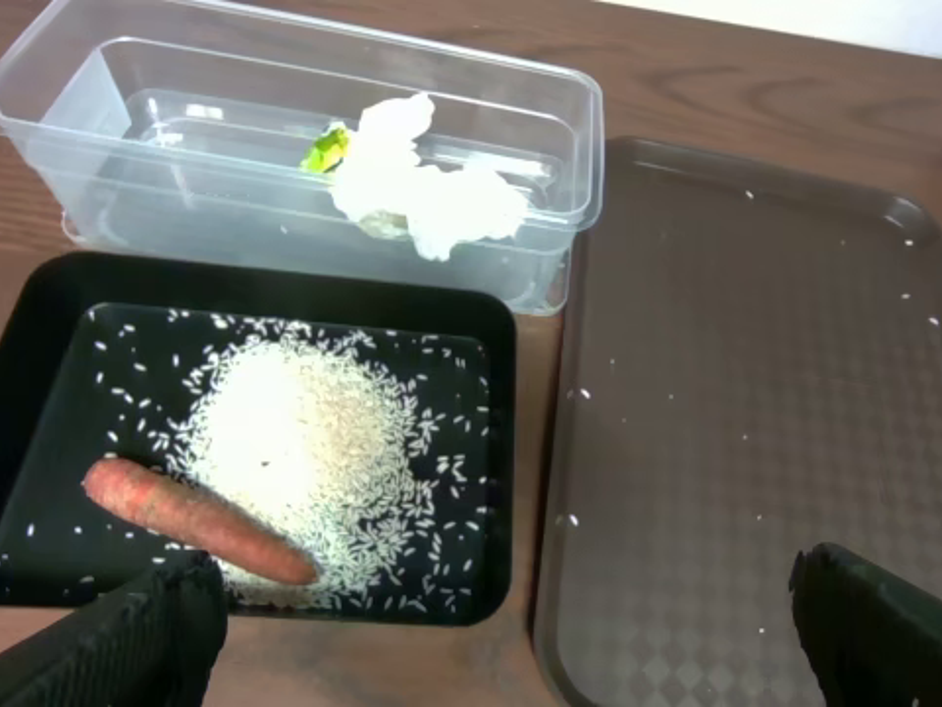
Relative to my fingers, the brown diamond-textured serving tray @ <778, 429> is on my right.
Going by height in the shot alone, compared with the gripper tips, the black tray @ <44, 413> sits higher.
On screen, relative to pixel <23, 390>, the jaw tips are lower.
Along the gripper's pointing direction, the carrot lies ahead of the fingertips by 17.7 centimeters.
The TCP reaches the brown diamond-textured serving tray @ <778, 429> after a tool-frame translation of 17.8 centimeters right, 15.3 centimeters down and 28.0 centimeters forward.
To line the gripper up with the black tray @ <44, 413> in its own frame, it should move 25.6 centimeters left and 11.1 centimeters down.
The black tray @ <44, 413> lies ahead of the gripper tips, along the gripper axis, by 22.9 centimeters.
